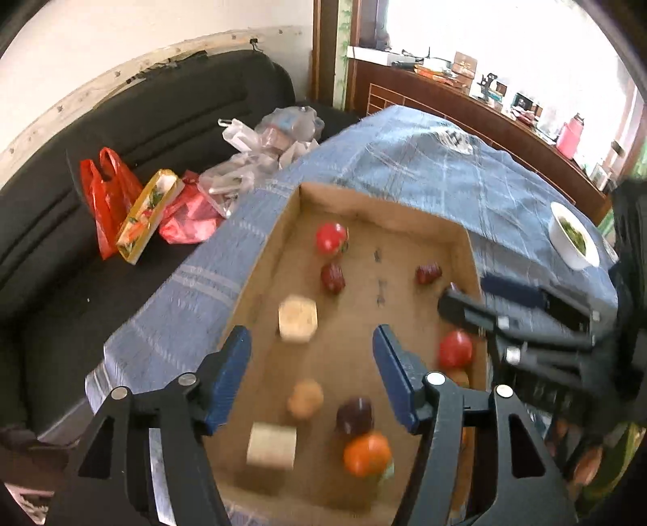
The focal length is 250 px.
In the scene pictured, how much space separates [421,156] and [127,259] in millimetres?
794

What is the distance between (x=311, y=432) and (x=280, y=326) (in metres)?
0.087

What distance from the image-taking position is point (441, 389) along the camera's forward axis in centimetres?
6.6

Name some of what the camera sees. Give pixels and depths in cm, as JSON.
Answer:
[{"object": "orange fruit", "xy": [367, 454], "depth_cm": 12.7}, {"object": "yellow packet", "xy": [148, 214], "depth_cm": 65.5}, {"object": "tan round fruit", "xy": [305, 398], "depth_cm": 15.4}, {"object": "shallow cardboard box", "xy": [468, 259], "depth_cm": 23.2}, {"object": "black sofa", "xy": [121, 134], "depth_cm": 61.0}, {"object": "wooden sideboard", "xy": [445, 96], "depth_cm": 65.1}]

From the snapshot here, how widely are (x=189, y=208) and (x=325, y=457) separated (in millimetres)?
651

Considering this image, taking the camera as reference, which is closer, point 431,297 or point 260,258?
point 260,258

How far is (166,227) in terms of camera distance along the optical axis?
620 millimetres

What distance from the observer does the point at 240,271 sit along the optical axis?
22.8 cm

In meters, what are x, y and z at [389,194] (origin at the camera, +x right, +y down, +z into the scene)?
(0.109, -0.098, 0.326)

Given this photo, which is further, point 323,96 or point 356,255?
point 323,96

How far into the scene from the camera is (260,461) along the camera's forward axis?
0.399 feet

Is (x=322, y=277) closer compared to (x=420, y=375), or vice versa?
(x=420, y=375)

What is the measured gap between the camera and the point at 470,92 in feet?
2.041

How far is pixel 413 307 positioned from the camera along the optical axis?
0.737 feet

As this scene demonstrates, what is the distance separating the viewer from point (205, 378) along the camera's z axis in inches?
2.98

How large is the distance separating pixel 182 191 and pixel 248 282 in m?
0.605

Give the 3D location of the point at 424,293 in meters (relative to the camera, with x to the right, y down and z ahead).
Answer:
(0.115, 0.029, 0.234)

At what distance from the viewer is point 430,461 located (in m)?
0.041
